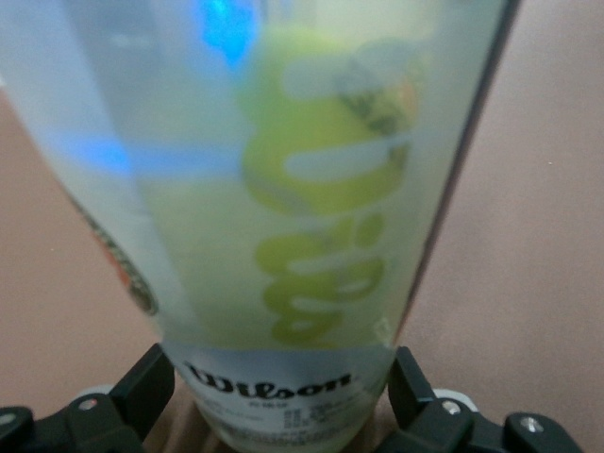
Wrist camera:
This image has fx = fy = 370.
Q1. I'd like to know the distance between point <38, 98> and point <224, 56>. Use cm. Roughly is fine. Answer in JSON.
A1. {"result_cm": 4}

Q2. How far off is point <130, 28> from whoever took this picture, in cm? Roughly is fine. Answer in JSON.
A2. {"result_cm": 7}

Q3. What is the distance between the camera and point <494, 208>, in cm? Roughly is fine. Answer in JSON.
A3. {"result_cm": 24}

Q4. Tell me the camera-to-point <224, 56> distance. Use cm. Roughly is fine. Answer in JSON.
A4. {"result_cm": 7}

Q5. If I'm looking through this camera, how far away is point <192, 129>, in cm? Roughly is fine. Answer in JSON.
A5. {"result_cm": 7}

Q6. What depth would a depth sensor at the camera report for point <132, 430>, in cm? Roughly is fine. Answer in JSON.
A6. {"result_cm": 9}

